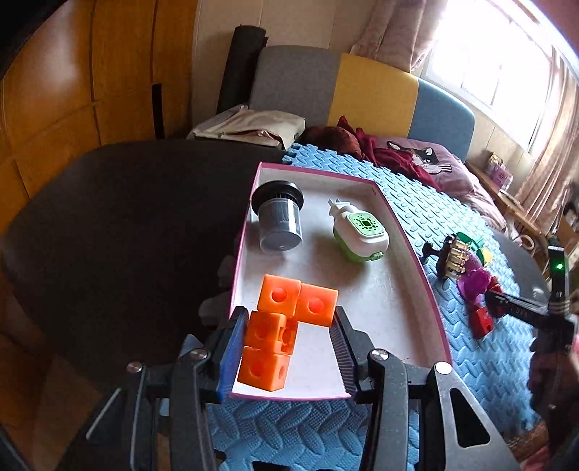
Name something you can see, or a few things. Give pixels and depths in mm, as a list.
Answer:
- grey ribbed cup [280,221]: 211 mm
- pink-rimmed white tray [380,312]: 205 mm

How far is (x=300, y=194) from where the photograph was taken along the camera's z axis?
0.23m

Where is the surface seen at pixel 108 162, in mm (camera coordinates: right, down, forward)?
(-464, -235, 401)

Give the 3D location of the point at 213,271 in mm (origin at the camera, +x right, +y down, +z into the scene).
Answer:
(-76, 19, 220)

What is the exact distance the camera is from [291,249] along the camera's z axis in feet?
0.80

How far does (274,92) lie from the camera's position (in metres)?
0.82

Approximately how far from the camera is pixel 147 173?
361 mm

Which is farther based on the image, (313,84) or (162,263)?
(313,84)

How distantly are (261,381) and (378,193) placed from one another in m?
0.32

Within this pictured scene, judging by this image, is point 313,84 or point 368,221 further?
point 313,84

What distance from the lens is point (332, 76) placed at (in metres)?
0.74

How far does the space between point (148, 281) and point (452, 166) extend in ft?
3.05

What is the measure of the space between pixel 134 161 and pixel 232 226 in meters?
0.37

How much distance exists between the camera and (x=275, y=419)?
13.2cm

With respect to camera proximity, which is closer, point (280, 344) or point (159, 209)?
point (280, 344)

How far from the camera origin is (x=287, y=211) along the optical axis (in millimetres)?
217

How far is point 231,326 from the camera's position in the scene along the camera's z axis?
9.4cm

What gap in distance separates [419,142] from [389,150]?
0.874 feet
